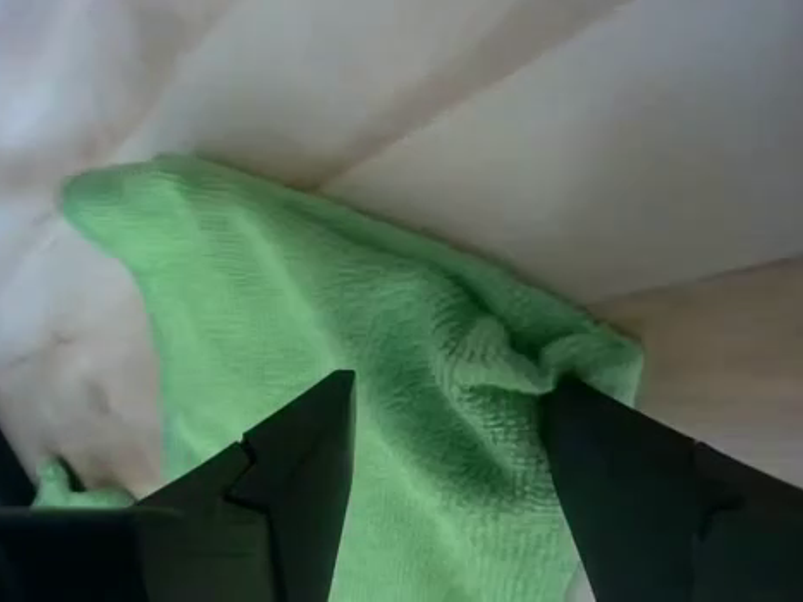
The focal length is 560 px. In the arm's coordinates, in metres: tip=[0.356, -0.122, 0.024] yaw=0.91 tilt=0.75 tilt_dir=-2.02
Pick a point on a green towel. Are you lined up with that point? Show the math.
Green towel: at (296, 291)
Spot straight below the gripper: (458, 388)
Gap right in the image ≈ -0.047 m
Gap up in the image ≈ 0.007 m
Image right, in the arm's axes = (cos(yaw), sin(yaw)) = (cos(0.91), sin(0.91)) = (0.614, 0.790)
Image up, in the arm's axes = (-sin(yaw), cos(yaw)) = (-0.790, 0.614)
Move = gap right × image right + gap up × image up = -0.047 × (0.614, 0.790) + 0.007 × (-0.790, 0.614) = (-0.034, -0.033) m
Goal = tip + move = (0.356, -0.122) + (-0.034, -0.033) = (0.322, -0.155) m
Distance to move = √((-0.034)² + (-0.033)²) = 0.047 m
Lined up (within 0.02 m)? 0.047 ≥ 0.02, so no
